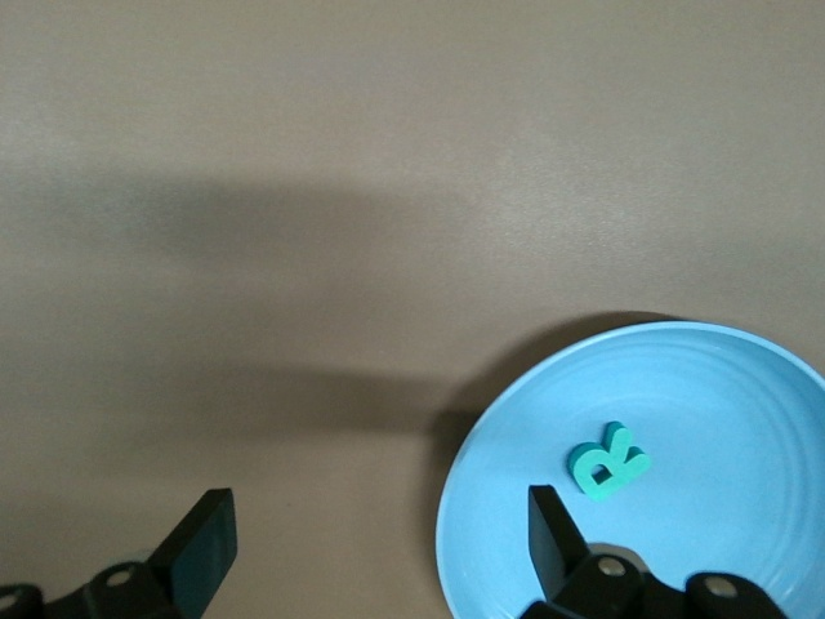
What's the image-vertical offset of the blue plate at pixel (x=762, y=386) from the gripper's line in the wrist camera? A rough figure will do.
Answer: up: 18 millimetres
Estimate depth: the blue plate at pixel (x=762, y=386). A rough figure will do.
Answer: 227 millimetres
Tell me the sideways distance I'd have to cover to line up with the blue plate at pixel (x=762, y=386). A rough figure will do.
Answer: right: 171 millimetres
